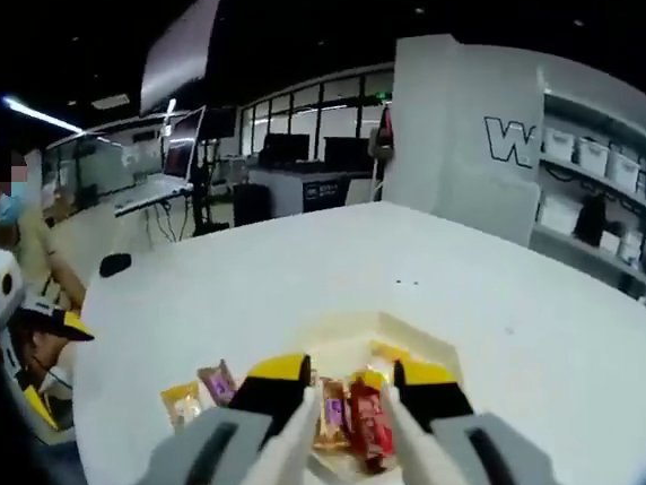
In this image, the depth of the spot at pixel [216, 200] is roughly four hundred three centimetres.
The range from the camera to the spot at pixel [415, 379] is eight centimetres.
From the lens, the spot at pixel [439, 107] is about one hundred ninety-one centimetres away.
